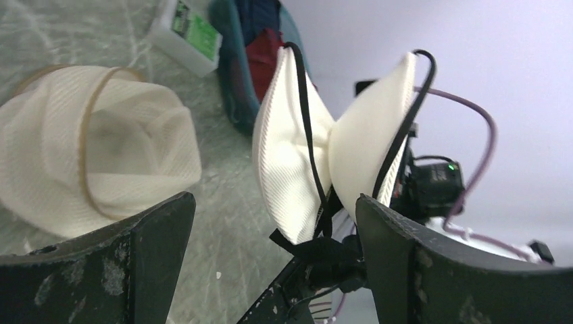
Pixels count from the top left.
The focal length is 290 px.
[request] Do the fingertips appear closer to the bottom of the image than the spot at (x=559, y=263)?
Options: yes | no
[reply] no
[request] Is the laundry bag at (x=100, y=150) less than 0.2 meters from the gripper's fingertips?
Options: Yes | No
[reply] No
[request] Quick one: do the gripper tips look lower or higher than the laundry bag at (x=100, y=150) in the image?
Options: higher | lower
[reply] lower
